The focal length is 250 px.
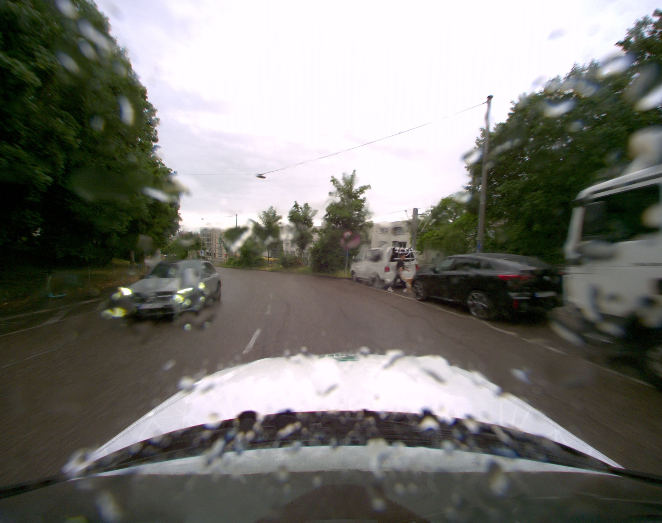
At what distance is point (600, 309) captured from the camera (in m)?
3.26

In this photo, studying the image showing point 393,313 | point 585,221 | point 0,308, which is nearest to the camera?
point 585,221

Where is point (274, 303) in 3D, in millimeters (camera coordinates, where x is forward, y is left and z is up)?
(8873, 2201, -1530)

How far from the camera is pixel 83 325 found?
21.4 feet

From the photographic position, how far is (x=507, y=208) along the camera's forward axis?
20310 millimetres

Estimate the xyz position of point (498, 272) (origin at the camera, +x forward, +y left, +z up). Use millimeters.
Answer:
(5585, -3673, -273)

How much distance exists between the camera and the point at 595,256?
10.8 feet

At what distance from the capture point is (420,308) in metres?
7.43

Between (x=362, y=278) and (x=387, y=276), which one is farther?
(x=362, y=278)

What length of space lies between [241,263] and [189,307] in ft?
117

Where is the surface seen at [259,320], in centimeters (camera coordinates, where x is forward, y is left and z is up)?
(641, 197, -154)

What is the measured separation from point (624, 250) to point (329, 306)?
642 centimetres

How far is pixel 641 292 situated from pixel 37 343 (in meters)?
9.86

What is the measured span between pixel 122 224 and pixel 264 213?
67.6 feet

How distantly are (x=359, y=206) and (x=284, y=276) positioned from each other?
9.15 meters

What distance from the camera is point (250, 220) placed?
3116cm

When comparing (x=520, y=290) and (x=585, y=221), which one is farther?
(x=520, y=290)

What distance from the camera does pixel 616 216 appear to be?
2.96 m

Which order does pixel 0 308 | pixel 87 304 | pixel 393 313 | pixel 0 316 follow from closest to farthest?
1. pixel 393 313
2. pixel 0 316
3. pixel 0 308
4. pixel 87 304

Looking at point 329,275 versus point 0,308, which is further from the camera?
point 329,275

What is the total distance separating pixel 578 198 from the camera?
3387 mm

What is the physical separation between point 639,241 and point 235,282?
19.0 m

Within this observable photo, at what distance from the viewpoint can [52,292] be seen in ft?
33.4
